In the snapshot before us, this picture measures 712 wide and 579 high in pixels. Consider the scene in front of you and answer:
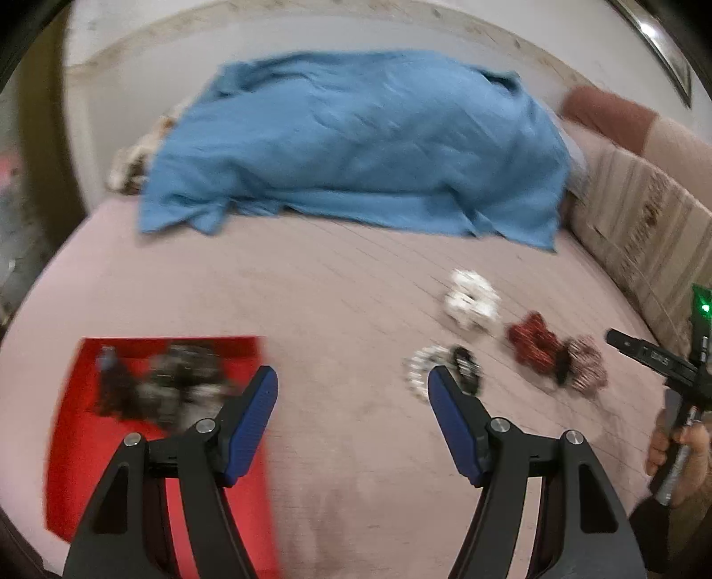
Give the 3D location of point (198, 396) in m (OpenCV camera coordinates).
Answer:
(-0.128, 0.081, 0.189)

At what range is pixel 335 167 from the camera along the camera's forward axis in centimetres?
46.6

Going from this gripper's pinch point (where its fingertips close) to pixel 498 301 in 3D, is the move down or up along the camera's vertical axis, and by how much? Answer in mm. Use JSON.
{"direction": "up", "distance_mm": 31}

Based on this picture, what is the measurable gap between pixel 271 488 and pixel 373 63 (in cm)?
84.0

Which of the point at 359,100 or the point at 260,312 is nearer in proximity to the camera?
the point at 260,312

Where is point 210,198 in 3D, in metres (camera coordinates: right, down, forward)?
(-0.280, -0.194, 0.454)

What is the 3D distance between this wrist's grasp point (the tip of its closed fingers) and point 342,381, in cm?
14.1

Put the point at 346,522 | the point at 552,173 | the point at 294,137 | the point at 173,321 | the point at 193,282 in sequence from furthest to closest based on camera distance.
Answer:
1. the point at 552,173
2. the point at 294,137
3. the point at 193,282
4. the point at 173,321
5. the point at 346,522

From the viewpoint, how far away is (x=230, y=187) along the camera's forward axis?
0.456 m

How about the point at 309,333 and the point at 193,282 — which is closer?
the point at 309,333

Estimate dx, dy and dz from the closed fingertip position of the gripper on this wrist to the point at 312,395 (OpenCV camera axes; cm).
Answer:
(-4.0, 5.7, 11.6)

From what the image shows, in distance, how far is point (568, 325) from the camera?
0.349 meters

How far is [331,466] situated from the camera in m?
0.198

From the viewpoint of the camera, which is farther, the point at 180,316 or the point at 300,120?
the point at 300,120

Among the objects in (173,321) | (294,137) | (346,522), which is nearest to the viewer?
(346,522)

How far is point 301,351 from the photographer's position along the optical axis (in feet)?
0.924

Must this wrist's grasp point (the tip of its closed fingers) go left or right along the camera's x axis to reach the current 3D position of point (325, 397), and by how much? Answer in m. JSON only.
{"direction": "left", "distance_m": 0.027}

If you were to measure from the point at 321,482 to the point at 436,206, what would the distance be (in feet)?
1.704

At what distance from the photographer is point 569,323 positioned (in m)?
0.353

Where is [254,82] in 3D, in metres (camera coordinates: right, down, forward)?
(-0.264, -0.575, 0.521)

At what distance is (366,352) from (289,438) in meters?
0.123

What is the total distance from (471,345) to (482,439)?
26.6cm

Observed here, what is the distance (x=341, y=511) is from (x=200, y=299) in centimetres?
29.2

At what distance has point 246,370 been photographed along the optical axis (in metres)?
0.250

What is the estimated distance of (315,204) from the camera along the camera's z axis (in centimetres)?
49.8

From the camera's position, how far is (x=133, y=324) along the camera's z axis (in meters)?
0.266

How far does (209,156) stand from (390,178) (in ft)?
1.171
